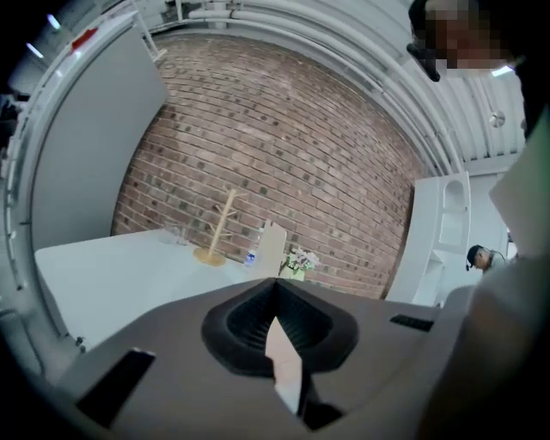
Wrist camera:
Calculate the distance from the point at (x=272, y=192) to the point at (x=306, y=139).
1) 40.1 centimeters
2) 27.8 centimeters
1
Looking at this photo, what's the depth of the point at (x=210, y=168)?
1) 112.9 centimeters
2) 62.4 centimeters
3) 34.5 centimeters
2
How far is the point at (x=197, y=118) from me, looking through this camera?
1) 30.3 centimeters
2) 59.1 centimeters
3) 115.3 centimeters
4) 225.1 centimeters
2
